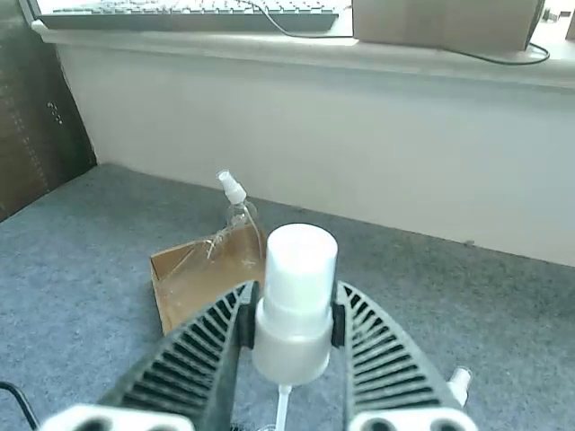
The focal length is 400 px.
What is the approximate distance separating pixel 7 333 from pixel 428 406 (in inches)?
22.74

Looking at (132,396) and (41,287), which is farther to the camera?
(41,287)

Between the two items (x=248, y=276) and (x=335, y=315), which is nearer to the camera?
(x=335, y=315)

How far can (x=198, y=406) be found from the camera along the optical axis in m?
0.080

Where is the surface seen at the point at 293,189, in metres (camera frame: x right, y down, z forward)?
(-0.007, -0.044, 0.660)

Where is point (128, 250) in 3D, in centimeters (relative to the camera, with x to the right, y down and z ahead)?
(-25.4, 5.1, 61.2)

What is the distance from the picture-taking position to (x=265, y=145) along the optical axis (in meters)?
0.632

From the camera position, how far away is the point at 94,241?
25.01 inches

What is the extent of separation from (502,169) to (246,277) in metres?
0.352

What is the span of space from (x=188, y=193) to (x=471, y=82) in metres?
0.490

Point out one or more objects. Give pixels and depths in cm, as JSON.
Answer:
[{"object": "brown carton", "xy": [445, 21], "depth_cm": 40.1}, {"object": "pale ledge", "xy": [404, 58], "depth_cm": 43.3}, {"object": "keyboard", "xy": [181, 13], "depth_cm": 52.1}]

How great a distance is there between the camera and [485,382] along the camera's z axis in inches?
16.16

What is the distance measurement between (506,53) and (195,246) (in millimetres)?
422

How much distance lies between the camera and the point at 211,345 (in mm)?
100

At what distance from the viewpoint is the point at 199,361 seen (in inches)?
3.65

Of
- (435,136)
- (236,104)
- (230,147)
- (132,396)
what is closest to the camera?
(132,396)

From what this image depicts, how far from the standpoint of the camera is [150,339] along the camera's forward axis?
18.85 inches

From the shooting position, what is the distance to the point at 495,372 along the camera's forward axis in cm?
42.0
